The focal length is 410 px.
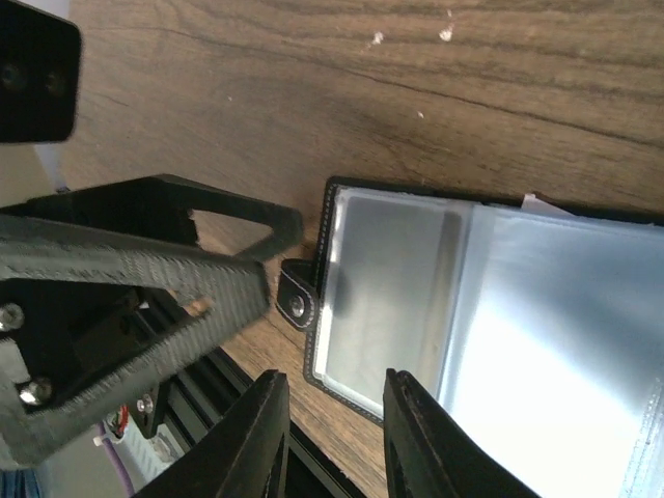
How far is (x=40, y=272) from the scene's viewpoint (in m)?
0.095

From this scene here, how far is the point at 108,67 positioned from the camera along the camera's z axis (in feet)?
1.232

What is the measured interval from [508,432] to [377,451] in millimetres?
70

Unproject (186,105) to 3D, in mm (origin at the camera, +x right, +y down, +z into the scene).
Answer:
(-101, -101, 283)

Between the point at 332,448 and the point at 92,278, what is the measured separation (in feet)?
0.496

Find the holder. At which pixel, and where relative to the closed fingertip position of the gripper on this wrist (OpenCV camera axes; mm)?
[468,302], offset (47, -16, 47)

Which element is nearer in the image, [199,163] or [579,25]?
[579,25]

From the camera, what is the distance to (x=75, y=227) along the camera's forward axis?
101 mm

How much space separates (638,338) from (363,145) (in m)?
0.123

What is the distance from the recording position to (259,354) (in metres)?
0.239

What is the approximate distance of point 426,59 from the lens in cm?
15.9

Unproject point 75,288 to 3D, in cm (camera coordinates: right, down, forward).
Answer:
(-8.8, 1.4, 13.8)

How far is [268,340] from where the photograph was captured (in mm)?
233

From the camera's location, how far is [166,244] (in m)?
0.105

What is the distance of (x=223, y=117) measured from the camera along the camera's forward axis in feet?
0.833

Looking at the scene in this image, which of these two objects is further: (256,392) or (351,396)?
(351,396)

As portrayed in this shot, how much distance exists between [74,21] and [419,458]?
0.547m

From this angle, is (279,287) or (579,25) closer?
(579,25)
